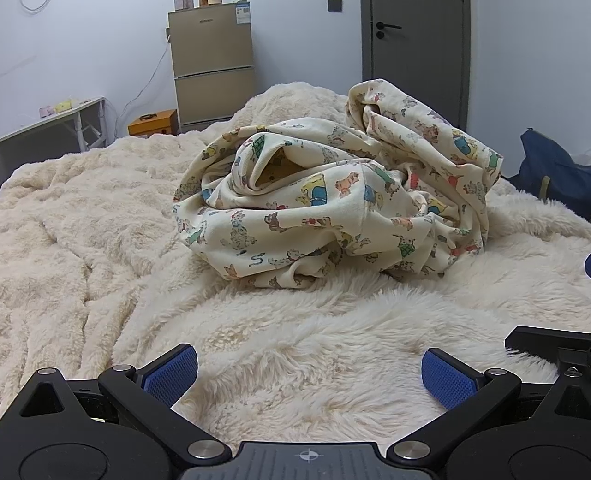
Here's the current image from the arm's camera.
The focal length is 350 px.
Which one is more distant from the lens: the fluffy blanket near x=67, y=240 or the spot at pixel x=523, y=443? fluffy blanket near x=67, y=240
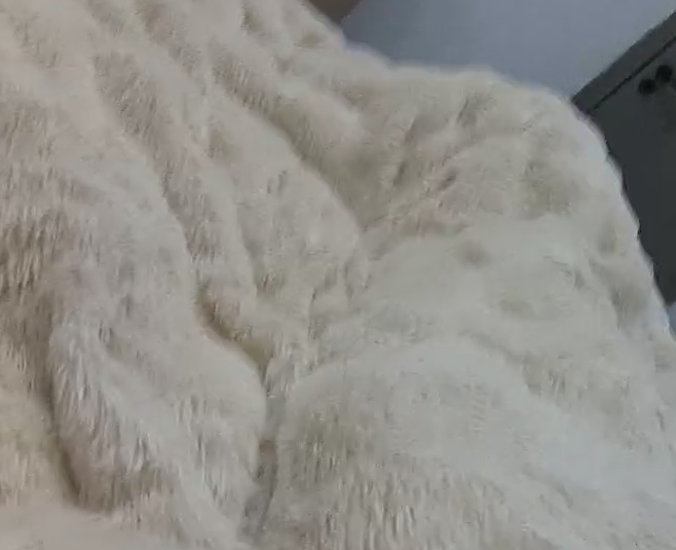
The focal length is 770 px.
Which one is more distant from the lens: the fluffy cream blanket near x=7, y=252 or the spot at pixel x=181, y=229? spot at pixel x=181, y=229
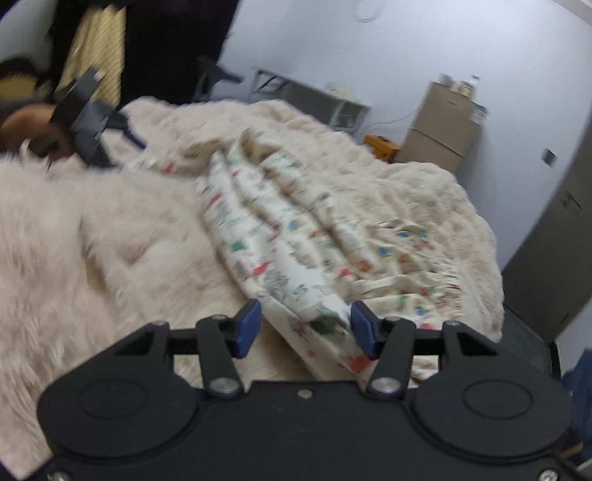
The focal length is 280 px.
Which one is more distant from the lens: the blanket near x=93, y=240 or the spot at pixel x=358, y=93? spot at pixel x=358, y=93
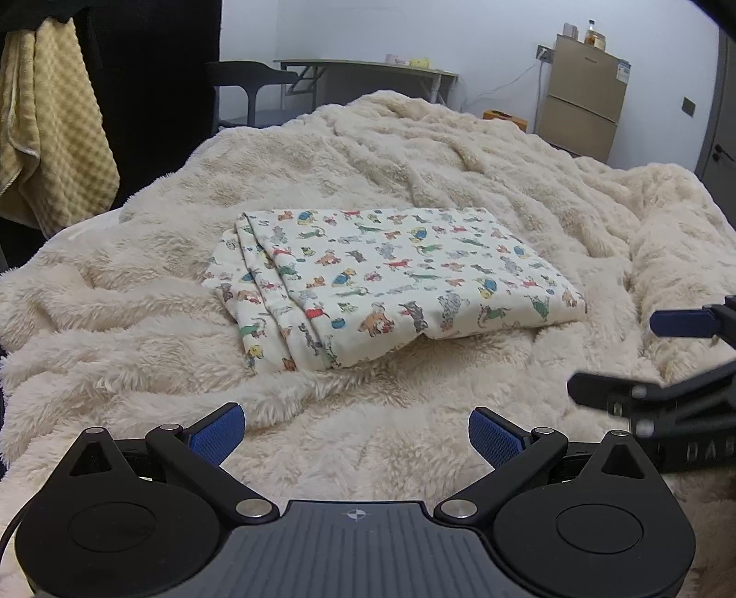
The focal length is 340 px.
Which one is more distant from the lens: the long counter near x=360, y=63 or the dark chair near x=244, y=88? long counter
